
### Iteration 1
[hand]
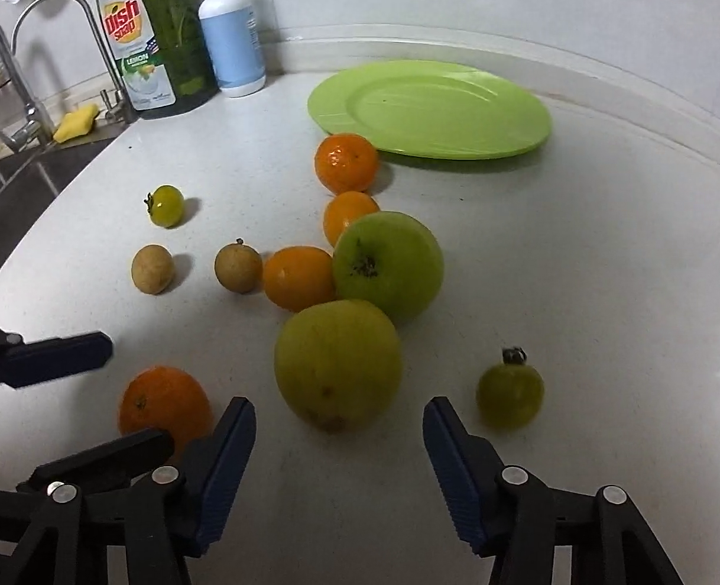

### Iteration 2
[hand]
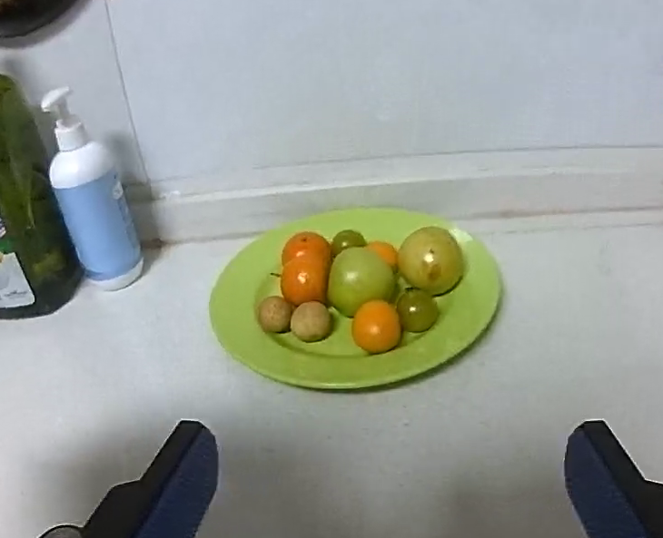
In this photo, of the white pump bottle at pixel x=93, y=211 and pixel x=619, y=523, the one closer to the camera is pixel x=619, y=523.
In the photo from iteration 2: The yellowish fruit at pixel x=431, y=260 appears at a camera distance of 39.4 centimeters.
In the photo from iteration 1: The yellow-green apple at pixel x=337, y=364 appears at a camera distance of 11.3 centimeters.
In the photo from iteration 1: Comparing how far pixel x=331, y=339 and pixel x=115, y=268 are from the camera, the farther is pixel x=115, y=268.
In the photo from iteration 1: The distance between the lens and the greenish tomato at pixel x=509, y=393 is 12.8 centimeters.
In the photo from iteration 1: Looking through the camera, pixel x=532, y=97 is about 29.2 centimeters away.
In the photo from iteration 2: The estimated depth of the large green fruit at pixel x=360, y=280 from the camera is 38.7 centimeters.
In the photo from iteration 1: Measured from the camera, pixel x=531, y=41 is 31.3 centimeters away.
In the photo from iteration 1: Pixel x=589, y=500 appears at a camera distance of 6.6 centimeters.
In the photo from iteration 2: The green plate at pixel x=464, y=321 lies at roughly 37.7 centimeters from the camera.
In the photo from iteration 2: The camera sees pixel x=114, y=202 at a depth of 46.0 centimeters.
